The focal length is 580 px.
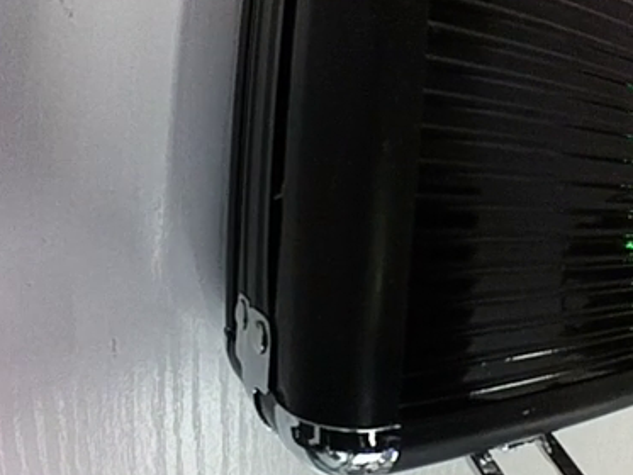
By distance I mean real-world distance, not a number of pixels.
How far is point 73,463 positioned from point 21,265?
0.052m

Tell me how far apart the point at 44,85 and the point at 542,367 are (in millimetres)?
120

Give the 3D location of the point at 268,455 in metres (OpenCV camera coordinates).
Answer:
(-0.014, 0.060, 0.153)

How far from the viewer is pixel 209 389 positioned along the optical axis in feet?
0.469

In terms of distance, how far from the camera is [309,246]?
0.088 meters

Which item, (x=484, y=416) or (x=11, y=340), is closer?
(x=484, y=416)

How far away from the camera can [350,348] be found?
0.086 meters

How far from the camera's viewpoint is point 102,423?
133 millimetres

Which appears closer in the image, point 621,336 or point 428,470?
point 621,336

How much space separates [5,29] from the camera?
111 millimetres

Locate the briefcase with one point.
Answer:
[565,145]

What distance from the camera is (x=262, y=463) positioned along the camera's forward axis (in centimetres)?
15.2

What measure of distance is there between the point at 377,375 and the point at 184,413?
7.5cm

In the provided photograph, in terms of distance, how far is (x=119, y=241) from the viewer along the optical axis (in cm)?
12.9

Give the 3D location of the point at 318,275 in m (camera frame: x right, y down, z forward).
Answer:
(0.000, 0.006, 0.087)

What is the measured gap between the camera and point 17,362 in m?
0.123

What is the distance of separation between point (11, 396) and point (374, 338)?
0.094 metres
